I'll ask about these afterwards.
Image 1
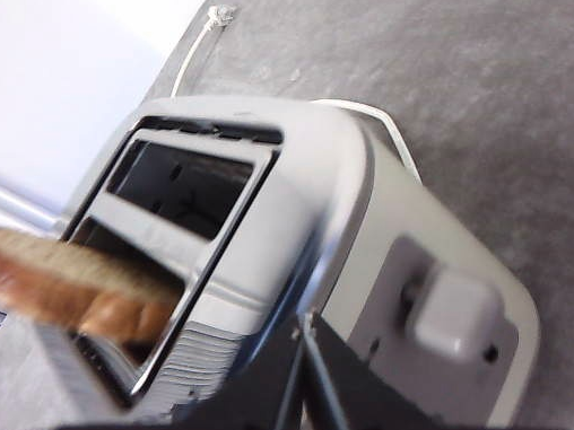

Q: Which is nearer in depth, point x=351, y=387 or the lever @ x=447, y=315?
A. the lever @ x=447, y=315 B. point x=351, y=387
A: B
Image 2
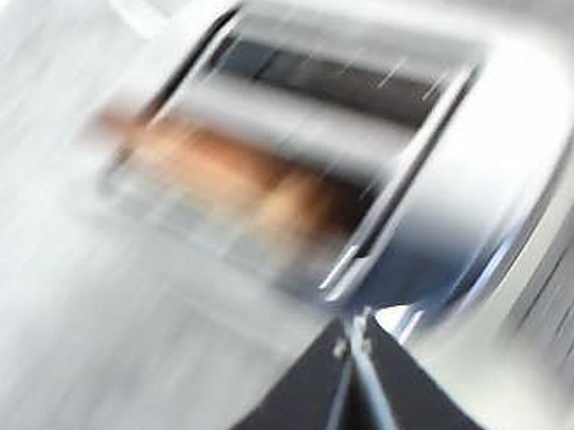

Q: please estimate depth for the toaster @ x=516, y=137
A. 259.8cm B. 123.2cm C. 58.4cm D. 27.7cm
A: D
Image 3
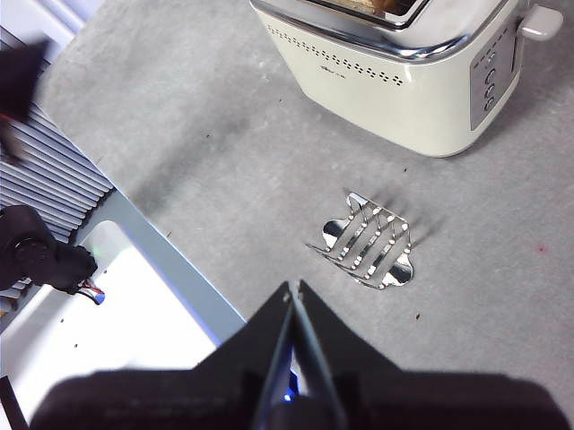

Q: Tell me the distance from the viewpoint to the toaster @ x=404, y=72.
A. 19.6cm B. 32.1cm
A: B
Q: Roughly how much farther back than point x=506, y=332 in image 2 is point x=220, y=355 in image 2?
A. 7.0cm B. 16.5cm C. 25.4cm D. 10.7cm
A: C
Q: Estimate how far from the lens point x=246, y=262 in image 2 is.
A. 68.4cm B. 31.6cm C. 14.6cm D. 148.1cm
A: B
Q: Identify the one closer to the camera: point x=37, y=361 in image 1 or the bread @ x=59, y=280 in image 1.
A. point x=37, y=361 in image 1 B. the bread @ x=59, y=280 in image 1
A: B
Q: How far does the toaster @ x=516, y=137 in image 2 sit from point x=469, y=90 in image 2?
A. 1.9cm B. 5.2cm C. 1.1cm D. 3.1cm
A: D
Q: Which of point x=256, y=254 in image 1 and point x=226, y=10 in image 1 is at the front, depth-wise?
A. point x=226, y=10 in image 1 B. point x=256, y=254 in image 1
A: B
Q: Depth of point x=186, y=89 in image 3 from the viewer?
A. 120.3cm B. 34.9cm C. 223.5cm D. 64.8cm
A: D
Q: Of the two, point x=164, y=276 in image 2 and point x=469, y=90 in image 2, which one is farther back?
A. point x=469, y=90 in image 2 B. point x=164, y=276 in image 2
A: B
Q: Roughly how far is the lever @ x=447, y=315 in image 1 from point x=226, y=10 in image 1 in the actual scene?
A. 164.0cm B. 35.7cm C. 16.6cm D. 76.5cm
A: D
